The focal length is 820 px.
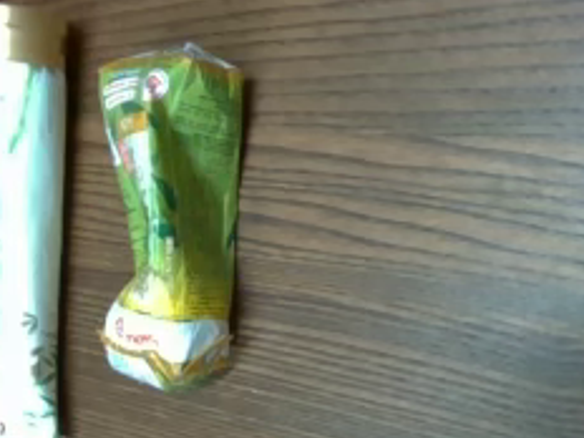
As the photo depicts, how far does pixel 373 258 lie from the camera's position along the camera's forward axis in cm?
34.4

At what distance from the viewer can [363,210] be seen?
0.35 m

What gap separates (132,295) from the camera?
0.34m

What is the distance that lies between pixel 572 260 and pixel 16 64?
0.25 meters

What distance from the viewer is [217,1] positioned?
38.1cm

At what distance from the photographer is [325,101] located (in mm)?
357

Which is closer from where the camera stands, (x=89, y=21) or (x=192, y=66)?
(x=192, y=66)

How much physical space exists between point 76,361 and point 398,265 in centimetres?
17.2

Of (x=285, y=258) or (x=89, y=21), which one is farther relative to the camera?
(x=89, y=21)

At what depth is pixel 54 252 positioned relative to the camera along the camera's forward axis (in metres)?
0.39

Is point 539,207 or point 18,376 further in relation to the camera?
point 18,376

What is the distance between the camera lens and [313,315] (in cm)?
35.3

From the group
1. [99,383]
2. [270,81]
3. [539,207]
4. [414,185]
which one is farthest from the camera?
[99,383]

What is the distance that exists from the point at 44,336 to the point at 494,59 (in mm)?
237

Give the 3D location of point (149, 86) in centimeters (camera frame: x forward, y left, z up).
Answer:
(33.2, 5.7, 5.2)

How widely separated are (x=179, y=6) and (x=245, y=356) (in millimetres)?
164

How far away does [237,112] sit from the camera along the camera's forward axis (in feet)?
1.17

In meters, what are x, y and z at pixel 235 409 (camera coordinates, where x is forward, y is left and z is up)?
(0.366, 0.026, -0.087)

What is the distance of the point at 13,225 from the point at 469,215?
0.20 m

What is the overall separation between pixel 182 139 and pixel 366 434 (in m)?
0.14

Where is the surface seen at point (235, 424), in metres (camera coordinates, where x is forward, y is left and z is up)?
(0.365, 0.026, -0.094)

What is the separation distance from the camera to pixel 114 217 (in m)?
0.40

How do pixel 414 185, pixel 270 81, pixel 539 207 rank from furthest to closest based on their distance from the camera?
pixel 270 81 > pixel 414 185 > pixel 539 207
